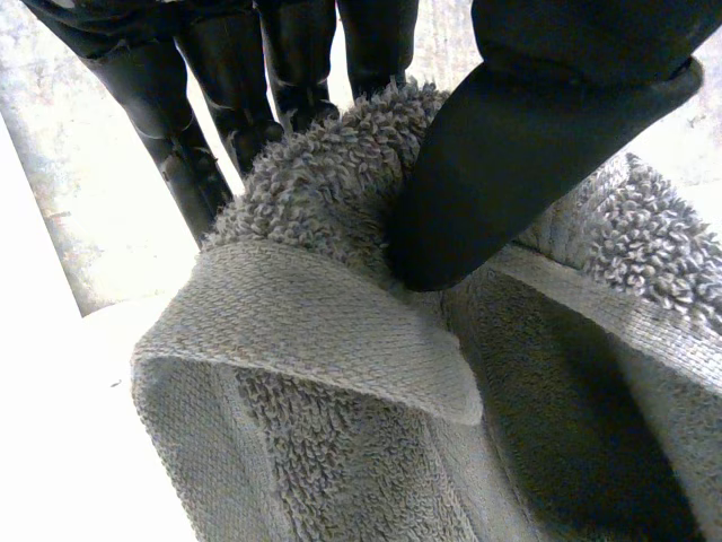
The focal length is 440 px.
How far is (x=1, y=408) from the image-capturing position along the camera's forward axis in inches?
15.38

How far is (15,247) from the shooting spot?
0.51m

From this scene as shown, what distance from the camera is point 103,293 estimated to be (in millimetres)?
617

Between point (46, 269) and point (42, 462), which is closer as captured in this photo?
point (42, 462)

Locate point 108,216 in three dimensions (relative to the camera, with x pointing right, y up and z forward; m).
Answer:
(-0.340, 0.079, 0.591)

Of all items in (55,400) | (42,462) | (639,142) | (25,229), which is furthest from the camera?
(639,142)

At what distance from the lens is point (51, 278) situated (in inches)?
21.98

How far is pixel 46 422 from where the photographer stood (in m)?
0.36

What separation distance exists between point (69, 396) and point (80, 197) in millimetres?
302

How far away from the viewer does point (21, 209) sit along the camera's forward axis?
53.4cm

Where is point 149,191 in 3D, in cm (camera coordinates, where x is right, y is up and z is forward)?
(-28.5, 11.2, 59.1)

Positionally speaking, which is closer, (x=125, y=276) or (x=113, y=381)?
(x=113, y=381)

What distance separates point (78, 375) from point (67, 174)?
28.6cm

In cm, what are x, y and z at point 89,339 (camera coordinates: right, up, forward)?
(-32.0, -7.6, 51.7)

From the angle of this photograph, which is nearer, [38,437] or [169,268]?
[38,437]

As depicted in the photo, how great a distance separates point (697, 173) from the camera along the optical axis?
734mm

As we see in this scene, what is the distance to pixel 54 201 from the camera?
574mm

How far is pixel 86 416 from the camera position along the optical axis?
0.36 m

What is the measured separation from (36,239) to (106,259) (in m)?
0.08

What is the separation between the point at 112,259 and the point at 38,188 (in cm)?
12.3

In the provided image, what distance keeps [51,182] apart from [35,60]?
14.4 centimetres

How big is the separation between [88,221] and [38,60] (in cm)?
19.7

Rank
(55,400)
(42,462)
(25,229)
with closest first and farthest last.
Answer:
1. (42,462)
2. (55,400)
3. (25,229)
